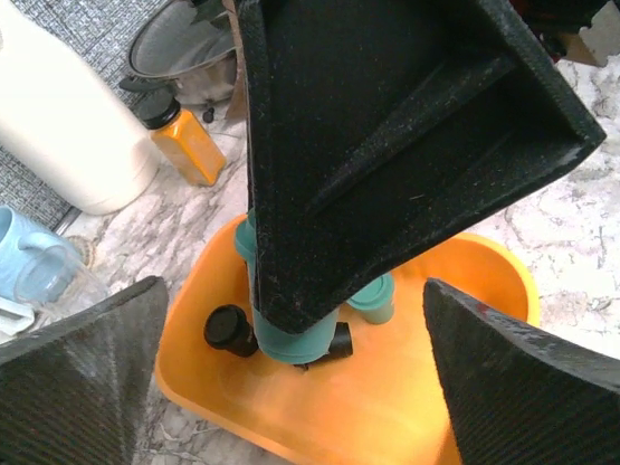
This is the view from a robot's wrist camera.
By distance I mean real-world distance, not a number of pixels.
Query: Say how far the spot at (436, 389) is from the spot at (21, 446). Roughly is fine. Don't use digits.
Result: Twenty-seven centimetres
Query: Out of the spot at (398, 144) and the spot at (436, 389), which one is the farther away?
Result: The spot at (436, 389)
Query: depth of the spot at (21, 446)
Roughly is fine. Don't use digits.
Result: Seven centimetres
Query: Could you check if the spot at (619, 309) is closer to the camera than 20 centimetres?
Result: No
